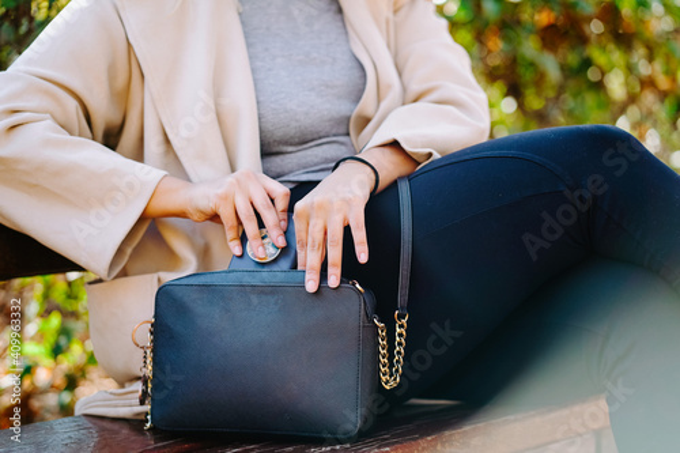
Between pixel [672, 369] and the black handbag located at [271, 350], the distance is 0.384 metres.
The z-distance from the camera to the black wristband is 1.085 metres.
The black handbag is at a depth of 0.956 metres.
Straight-line distance, the leather bag strap located at [404, 242] to the gold chain strap located at [150, 374]: 0.297 metres.
Between the black wristband located at [363, 162] and pixel [268, 355], the distance is 0.250 metres.
